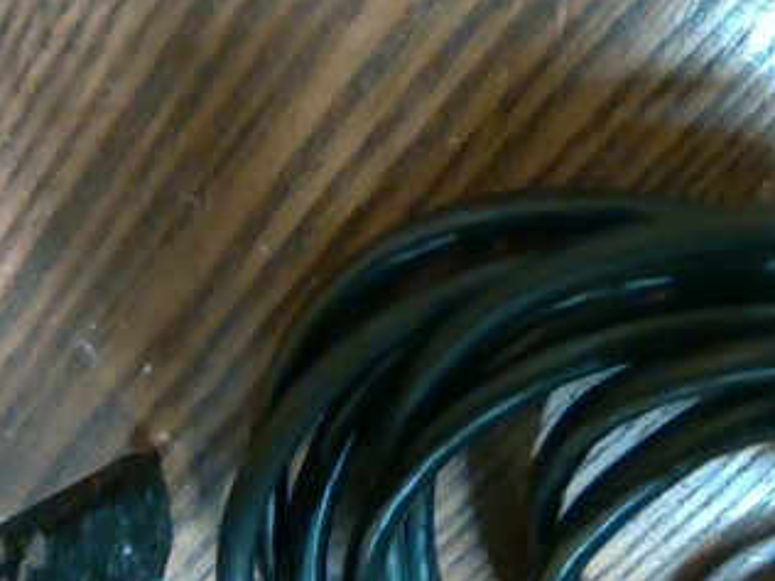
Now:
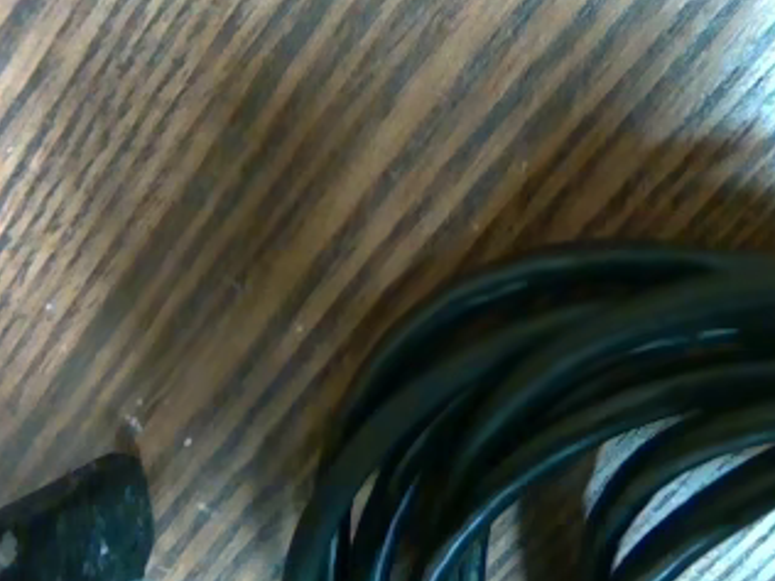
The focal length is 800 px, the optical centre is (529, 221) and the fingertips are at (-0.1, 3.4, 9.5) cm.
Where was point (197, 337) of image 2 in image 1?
[154, 256]
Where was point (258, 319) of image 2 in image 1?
[219, 238]
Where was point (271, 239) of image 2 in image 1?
[231, 151]
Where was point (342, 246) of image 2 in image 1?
[309, 159]
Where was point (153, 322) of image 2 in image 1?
[106, 239]
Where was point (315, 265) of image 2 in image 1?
[279, 181]
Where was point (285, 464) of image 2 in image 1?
[244, 399]
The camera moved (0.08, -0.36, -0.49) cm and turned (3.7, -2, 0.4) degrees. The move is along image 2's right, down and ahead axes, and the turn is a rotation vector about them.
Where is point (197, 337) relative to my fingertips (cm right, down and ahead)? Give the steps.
In image 1: (154, 256)
Lens distortion: small
Without the rotation = (154, 256) rotated by (-3.7, 2, -0.4) degrees = (186, 310)
Parallax in y = 310 - 337 = -27 px
Pixels from centre = 310 - 221 = 89 px
Depth = (focal length × move down - pixels from centre × move ahead) / parallax = (800 × (-0.36) - 89 × (-0.49)) / (-27) = (-288 - (-43.61)) / (-27) = -244.39 / (-27) = 9.1 cm
Right of the camera = (x - centre x) × depth / focal length = (197 - 529) × 9.1 / 800 = -3.8 cm
Down from the camera = (y - centre y) × depth / focal length = (337 - 221) × 9.1 / 800 = 1.3 cm
Offset = (right, down, depth) - fingertips = (-3.8, 1.3, 9.1) - (-0.1, 3.4, 9.5) = (-3.7, -2.1, -0.4) cm
Between the fingers? no
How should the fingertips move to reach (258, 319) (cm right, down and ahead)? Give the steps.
In image 1: (219, 238)
Lens distortion: small
Without the rotation = (219, 238) rotated by (-3.7, 2, -0.4) degrees = (250, 291)
Parallax in y = 291 - 319 = -28 px
Pixels from centre = 291 - 221 = 70 px
Depth = (focal length × move down - pixels from centre × move ahead) / parallax = (800 × (-0.36) - 70 × (-0.49)) / (-28) = (-288 - (-34.3)) / (-28) = -253.7 / (-28) = 9.1 cm
Right of the camera = (x - centre x) × depth / focal length = (258 - 529) × 9.1 / 800 = -3.1 cm
Down from the camera = (y - centre y) × depth / focal length = (319 - 221) × 9.1 / 800 = 1.1 cm
Offset = (right, down, depth) - fingertips = (-3.1, 1.1, 9.1) - (-0.1, 3.4, 9.5) = (-3.0, -2.3, -0.4) cm
Between the fingers? no
